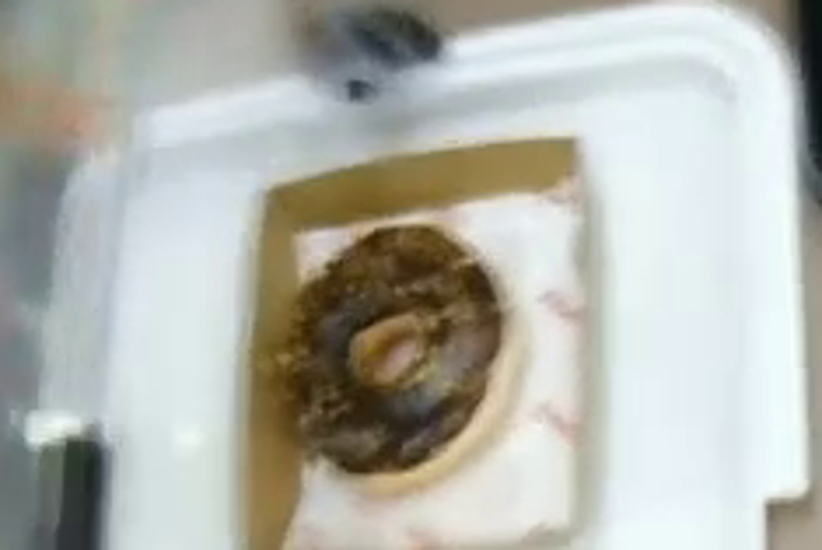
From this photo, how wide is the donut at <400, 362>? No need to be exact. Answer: About 9 centimeters
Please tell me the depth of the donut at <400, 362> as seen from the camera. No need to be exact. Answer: About 44 centimeters
